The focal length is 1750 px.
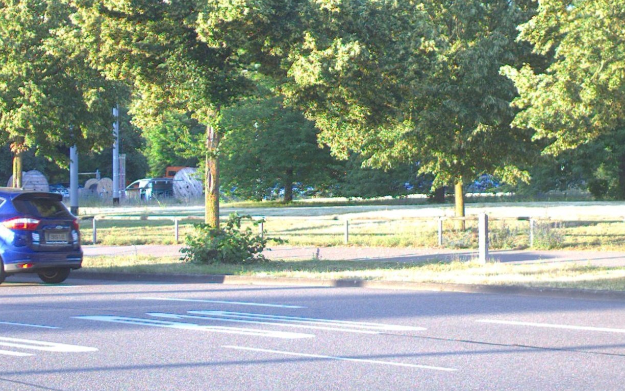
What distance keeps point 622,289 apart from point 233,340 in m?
8.63

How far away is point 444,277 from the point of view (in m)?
28.3

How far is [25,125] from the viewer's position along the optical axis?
146 ft

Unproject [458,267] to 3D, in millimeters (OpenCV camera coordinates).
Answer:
(2586, 1269, 30993)

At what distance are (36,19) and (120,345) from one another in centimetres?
2679

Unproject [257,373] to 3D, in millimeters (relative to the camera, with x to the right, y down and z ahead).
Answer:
(-453, 1461, 14459)

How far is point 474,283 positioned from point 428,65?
655 centimetres

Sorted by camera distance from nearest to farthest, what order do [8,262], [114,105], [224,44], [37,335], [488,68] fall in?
1. [37,335]
2. [8,262]
3. [224,44]
4. [488,68]
5. [114,105]

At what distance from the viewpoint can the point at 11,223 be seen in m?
27.9

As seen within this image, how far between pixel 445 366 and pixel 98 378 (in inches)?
123

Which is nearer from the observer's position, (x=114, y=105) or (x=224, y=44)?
(x=224, y=44)

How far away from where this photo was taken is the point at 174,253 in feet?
124

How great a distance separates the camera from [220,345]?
17.1 m

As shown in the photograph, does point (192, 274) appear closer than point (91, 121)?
Yes

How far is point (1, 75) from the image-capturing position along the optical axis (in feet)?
146

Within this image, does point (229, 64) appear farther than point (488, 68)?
No

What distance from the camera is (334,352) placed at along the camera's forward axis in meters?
16.6

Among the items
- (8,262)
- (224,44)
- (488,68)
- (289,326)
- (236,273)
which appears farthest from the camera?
(488,68)

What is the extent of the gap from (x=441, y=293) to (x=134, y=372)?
1156 centimetres

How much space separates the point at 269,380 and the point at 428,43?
732 inches

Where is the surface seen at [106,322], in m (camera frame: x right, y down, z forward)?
(-2.35, 1.44, 20.02)

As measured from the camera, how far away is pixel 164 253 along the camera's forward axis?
3780 centimetres

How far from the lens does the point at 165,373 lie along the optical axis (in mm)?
14468
